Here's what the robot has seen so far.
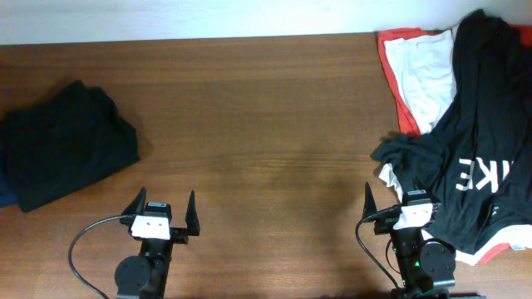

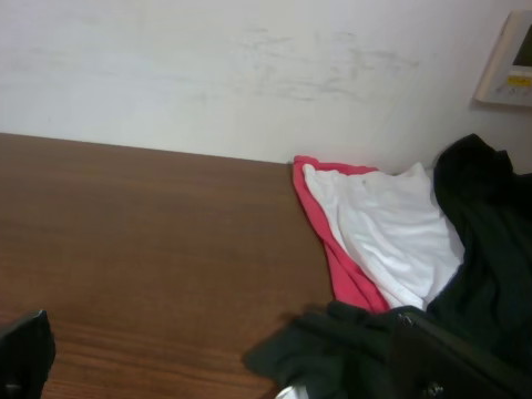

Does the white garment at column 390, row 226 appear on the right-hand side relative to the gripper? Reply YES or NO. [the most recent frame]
YES.

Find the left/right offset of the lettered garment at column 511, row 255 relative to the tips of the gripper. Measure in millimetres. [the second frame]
321 millimetres to the right.

